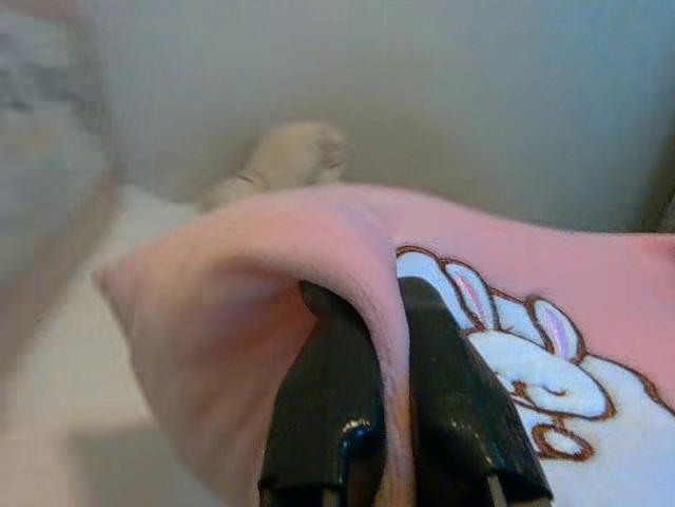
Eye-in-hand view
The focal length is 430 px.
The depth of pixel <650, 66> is 82 centimetres.
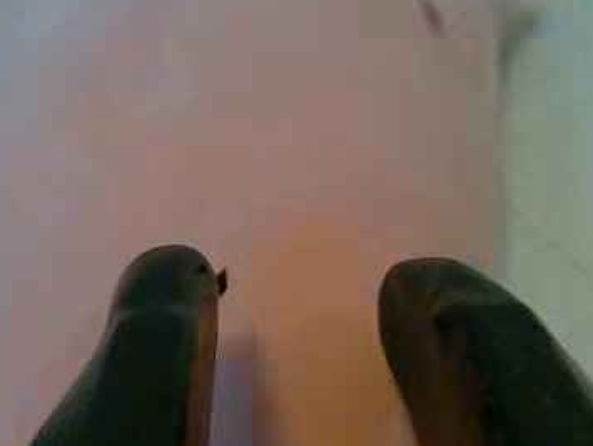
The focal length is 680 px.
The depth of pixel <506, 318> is 8 centimetres.
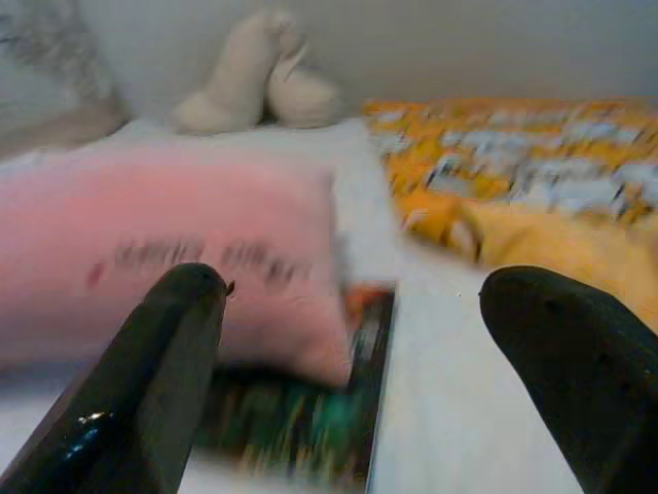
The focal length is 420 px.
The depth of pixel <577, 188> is 62 centimetres.
